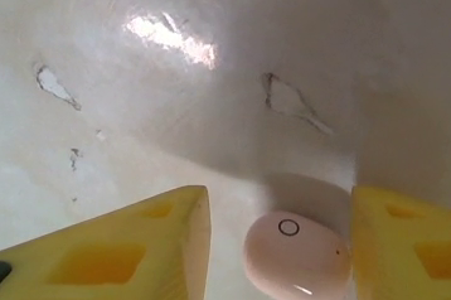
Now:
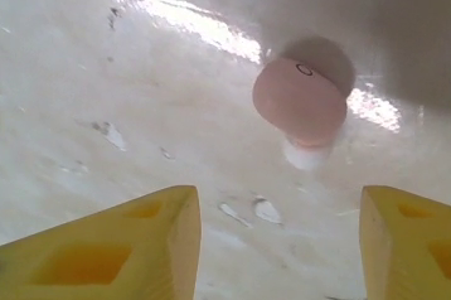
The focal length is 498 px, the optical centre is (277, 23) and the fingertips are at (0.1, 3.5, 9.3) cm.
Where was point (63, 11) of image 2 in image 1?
[20, 149]
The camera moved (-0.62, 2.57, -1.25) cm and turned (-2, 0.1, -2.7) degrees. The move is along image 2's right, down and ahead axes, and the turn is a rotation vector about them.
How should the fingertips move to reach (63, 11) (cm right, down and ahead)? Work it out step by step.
Same point in image 1: (20, 149)
Lens distortion: small
With the camera's turn undone = (20, 149) rotated by (2, -0.1, 2.7) degrees = (16, 119)
Parallax in y = 119 - 11 = 108 px
Pixels from centre = 119 - 23 = 96 px
Depth = (focal length · move down - pixels from centre · move ahead) / parallax = (498 · 2.57 - 96 · (-1.25)) / 108 = (1279.86 - (-120)) / 108 = 1399.86 / 108 = 13.0 cm
Right of the camera = (x - centre x) · depth / focal length = (63 - 277) · 13.0 / 498 = -5.6 cm
Down from the camera = (y - centre y) · depth / focal length = (11 - 23) · 13.0 / 498 = -0.3 cm
Offset = (right, down, depth) - fingertips = (-5.6, -0.3, 13.0) - (0.1, 3.5, 9.3) = (-5.7, -3.8, 3.7) cm
Between the fingers? no
